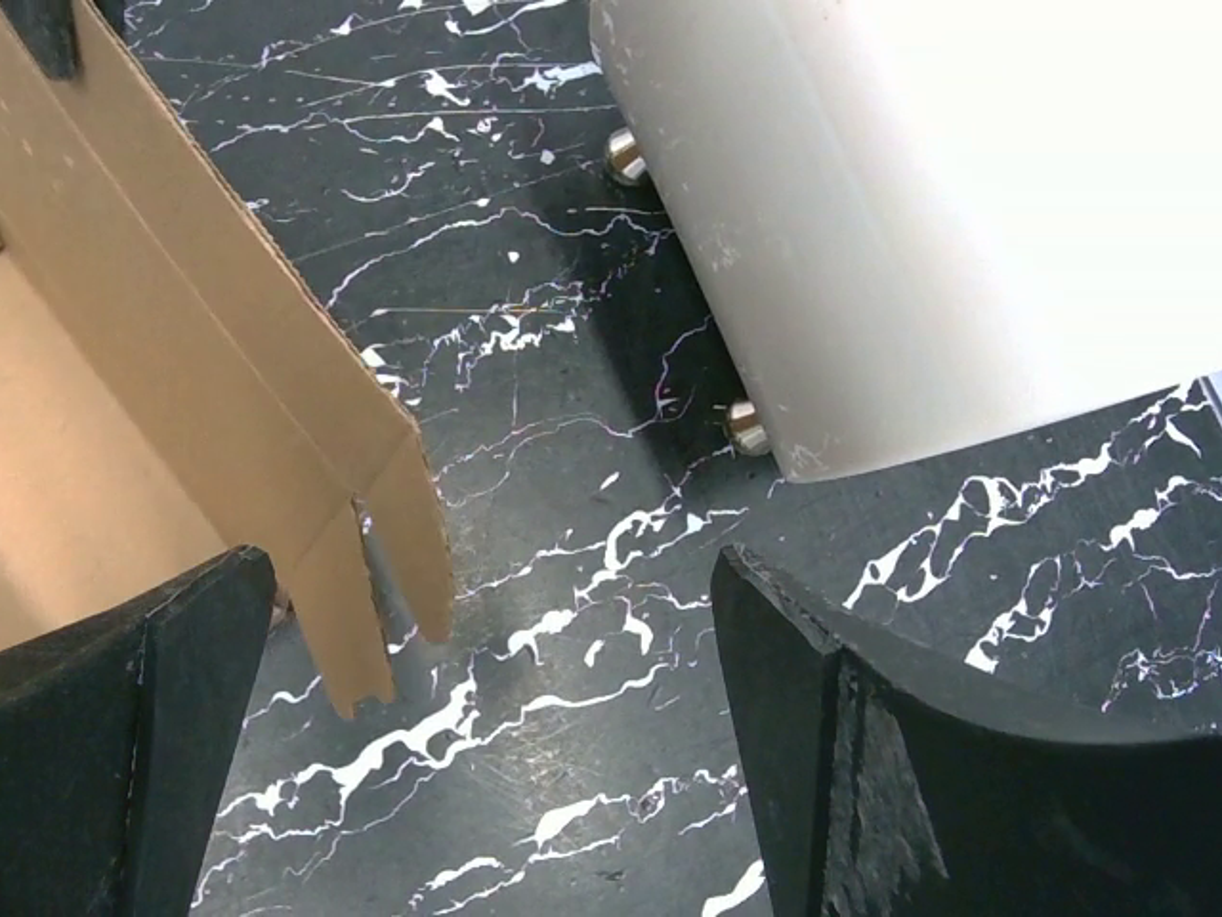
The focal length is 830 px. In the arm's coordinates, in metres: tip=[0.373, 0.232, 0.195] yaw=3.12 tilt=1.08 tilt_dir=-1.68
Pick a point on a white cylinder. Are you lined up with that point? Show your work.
White cylinder: at (997, 191)
Spot straight below the gripper: (437, 602)
Error right in the picture ≈ 0.096 m
Error up in the picture ≈ 0.069 m
Picture right, in the arm's axes = (cos(yaw), sin(yaw)) = (cos(3.12), sin(3.12)) = (-1.000, 0.022)
Picture up, in the arm's axes = (-sin(yaw), cos(yaw)) = (-0.022, -1.000)
Move = error right × picture right + error up × picture up = 0.096 × (-1.000, 0.022) + 0.069 × (-0.022, -1.000) = (-0.098, -0.067) m
New position = tip + move = (0.373, 0.232) + (-0.098, -0.067) = (0.275, 0.165) m
Length of the move = √((-0.098)² + (-0.067)²) = 0.119 m
Lined up (within 0.02 m)? 0.119 ≥ 0.02, so no
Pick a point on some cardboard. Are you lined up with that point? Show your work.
Cardboard: at (54, 400)
Spot straight below the gripper: (437, 602)
Error right in the picture ≈ -0.143 m
Error up in the picture ≈ 0.075 m
Picture right, in the arm's axes = (cos(yaw), sin(yaw)) = (cos(3.12), sin(3.12)) = (-1.000, 0.022)
Picture up, in the arm's axes = (-sin(yaw), cos(yaw)) = (-0.022, -1.000)
Move = error right × picture right + error up × picture up = -0.143 × (-1.000, 0.022) + 0.075 × (-0.022, -1.000) = (0.141, -0.078) m
New position = tip + move = (0.373, 0.232) + (0.141, -0.078) = (0.514, 0.154) m
Length of the move = √(0.141² + (-0.078)²) = 0.161 m
Lined up (within 0.02 m)? 0.161 ≥ 0.02, so no
